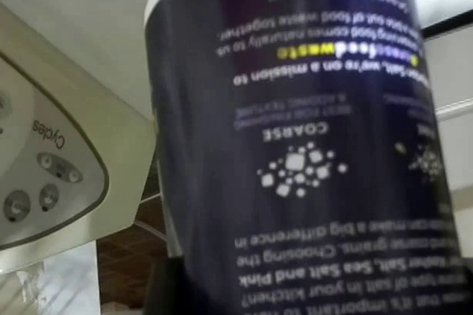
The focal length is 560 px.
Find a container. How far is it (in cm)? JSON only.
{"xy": [310, 130], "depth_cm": 12.6}
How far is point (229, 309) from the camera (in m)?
0.127
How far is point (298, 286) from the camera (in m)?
0.121
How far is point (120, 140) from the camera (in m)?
0.449
